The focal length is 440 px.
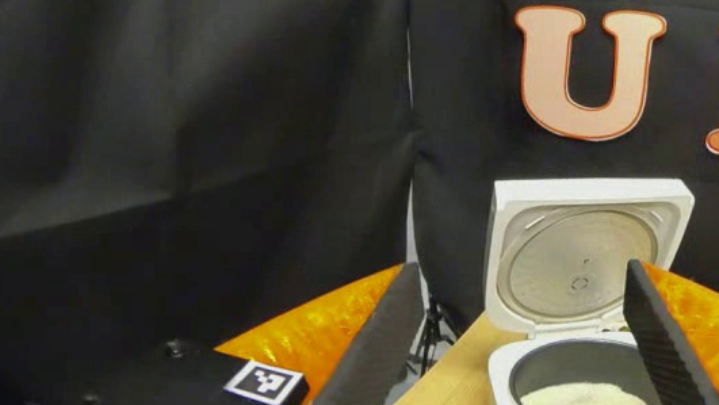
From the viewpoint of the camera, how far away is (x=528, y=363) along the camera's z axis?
479 millimetres

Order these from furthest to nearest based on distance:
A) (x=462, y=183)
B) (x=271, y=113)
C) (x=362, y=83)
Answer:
(x=462, y=183) → (x=362, y=83) → (x=271, y=113)

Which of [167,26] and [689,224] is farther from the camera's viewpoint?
[689,224]

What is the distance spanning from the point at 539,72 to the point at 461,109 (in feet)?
0.717

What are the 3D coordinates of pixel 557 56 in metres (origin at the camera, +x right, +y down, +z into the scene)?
(0.395, -0.335, 0.762)

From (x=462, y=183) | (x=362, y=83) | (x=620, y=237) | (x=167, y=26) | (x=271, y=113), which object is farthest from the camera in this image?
(x=462, y=183)

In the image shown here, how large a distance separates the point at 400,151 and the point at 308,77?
1.101 ft

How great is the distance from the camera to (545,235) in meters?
0.392

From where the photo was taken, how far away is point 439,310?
124.0 centimetres

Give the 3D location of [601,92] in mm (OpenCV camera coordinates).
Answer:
(472, -236, 725)

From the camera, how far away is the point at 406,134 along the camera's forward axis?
1.040 metres

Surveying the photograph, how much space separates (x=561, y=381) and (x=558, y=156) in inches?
21.53

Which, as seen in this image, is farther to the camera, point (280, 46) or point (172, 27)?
point (280, 46)

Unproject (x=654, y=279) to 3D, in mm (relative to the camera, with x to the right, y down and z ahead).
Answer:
(92, 35, 118)

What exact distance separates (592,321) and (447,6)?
82.7 cm

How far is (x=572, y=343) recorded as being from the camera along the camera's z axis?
1.505 feet

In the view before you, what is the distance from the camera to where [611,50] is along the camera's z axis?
0.682 metres

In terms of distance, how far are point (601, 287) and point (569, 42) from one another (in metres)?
0.593

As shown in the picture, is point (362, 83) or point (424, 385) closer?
point (424, 385)

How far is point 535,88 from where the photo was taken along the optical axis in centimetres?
81.8

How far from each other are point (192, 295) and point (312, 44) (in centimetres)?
56.3

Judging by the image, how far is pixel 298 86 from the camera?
2.558 ft

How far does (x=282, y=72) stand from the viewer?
0.746 metres
